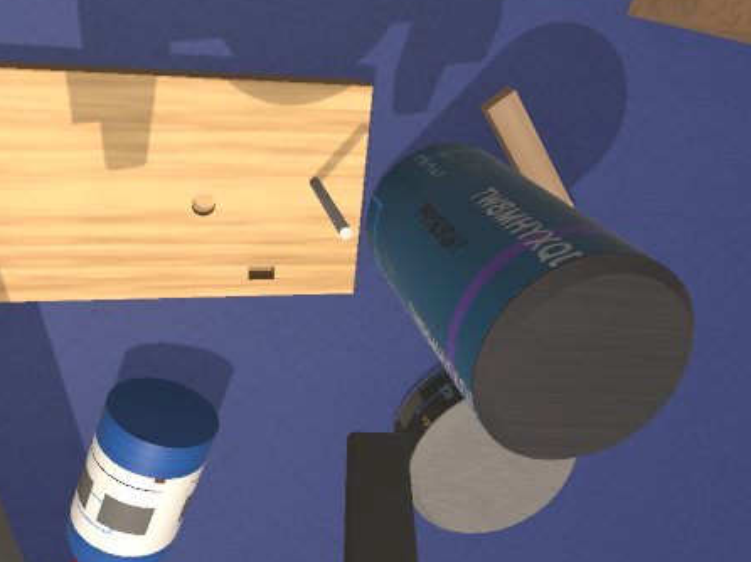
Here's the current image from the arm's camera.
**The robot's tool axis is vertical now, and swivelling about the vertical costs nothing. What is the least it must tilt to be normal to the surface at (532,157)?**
around 0 deg

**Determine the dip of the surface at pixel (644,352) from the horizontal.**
around 0 deg

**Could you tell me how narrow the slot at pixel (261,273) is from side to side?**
around 0.6 centimeters

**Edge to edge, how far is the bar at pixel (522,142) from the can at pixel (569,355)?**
around 0.4 centimeters

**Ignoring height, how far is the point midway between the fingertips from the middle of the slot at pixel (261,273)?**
around 3.6 centimeters

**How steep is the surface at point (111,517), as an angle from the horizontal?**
around 23 deg

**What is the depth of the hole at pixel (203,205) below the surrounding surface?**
around 0.4 centimeters

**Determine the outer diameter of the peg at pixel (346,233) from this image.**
around 0.4 centimeters

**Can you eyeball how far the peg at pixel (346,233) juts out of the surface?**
around 5.3 centimeters

